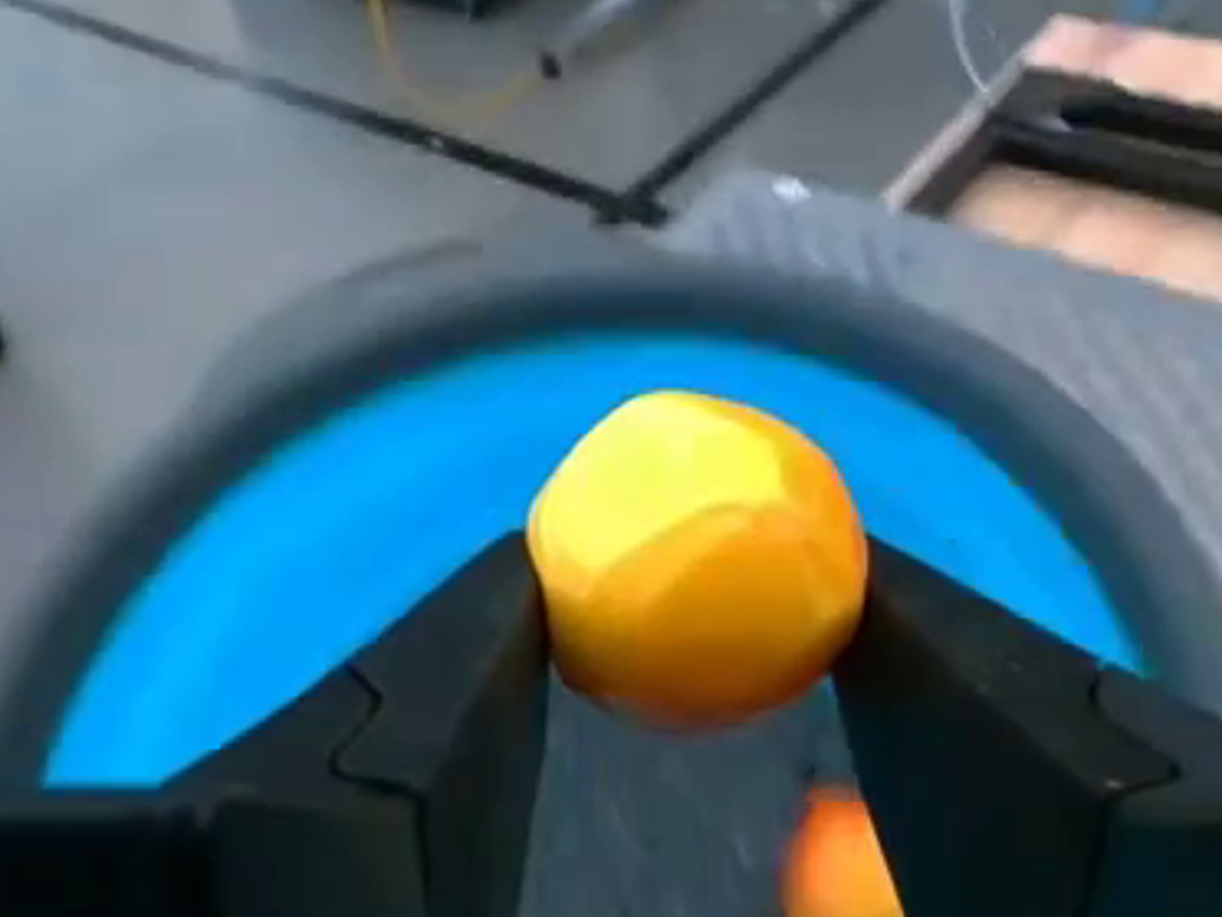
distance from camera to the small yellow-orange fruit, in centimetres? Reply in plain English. About 8.6 centimetres from the camera.
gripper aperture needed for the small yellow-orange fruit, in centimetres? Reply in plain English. 2.8 centimetres or so.
